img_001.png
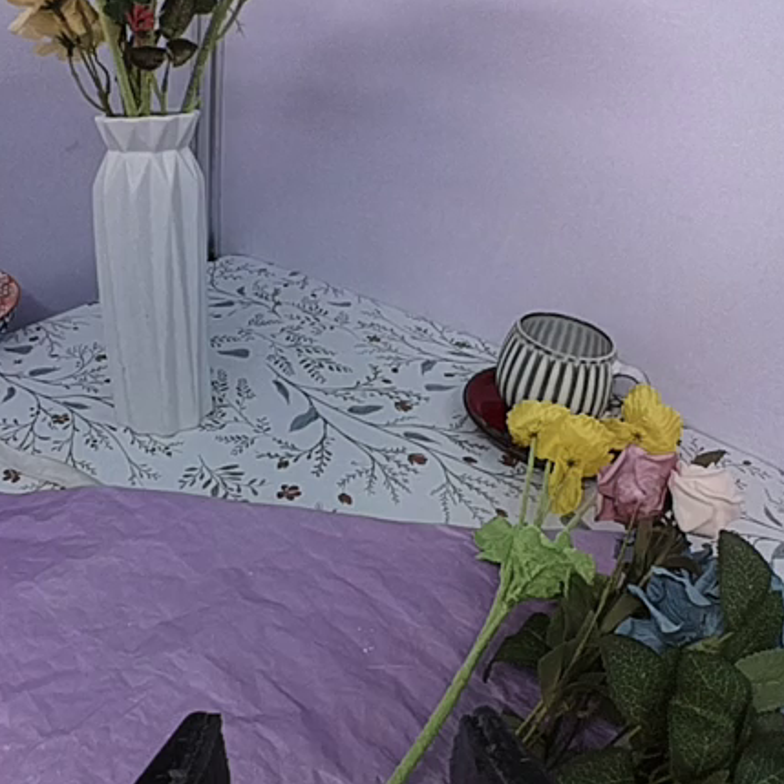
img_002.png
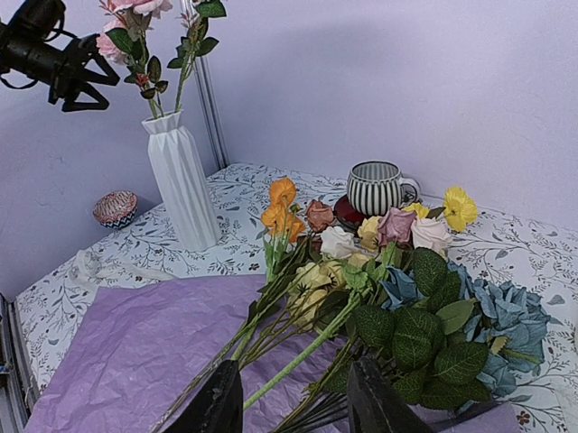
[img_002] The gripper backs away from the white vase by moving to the right.
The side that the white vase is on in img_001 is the left.
